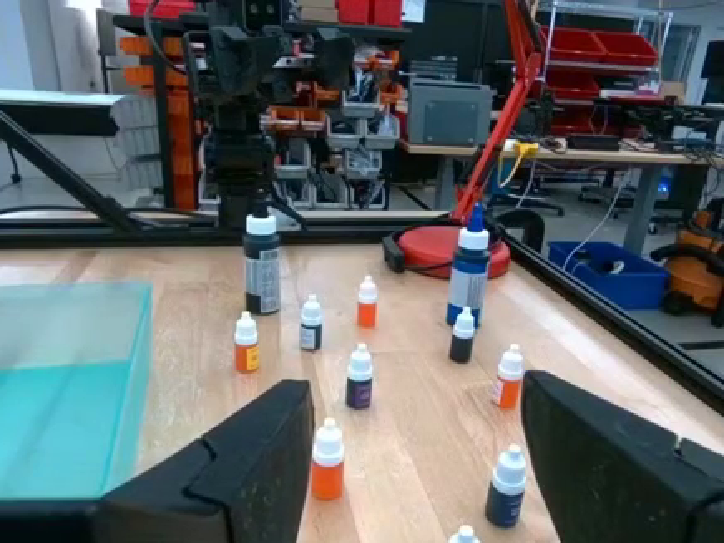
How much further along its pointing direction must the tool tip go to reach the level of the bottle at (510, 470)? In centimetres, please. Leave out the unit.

14.3

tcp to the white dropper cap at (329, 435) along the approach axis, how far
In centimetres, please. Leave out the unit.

16.2

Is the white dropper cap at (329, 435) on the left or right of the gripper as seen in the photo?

left

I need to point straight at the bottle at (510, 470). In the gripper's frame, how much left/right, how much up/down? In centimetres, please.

right: 6.6, then down: 13.3

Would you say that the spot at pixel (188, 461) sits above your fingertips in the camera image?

no

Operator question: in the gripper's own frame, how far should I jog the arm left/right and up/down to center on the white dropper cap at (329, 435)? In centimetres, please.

left: 3.3, then down: 12.4

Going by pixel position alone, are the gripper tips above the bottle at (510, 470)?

yes

